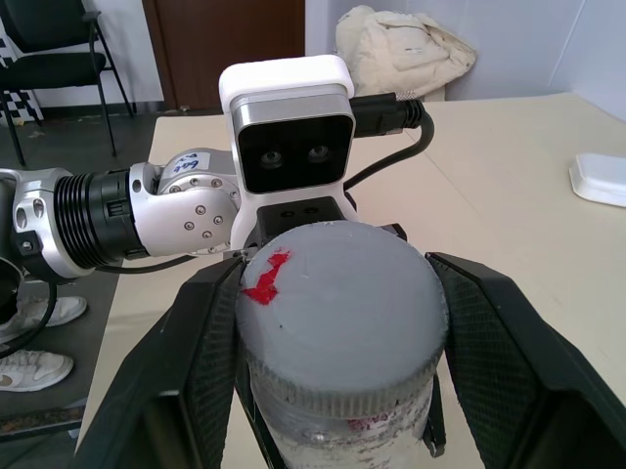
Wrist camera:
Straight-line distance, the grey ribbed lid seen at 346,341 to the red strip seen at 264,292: 2.2 centimeters.
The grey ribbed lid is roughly 4.5 centimeters across.
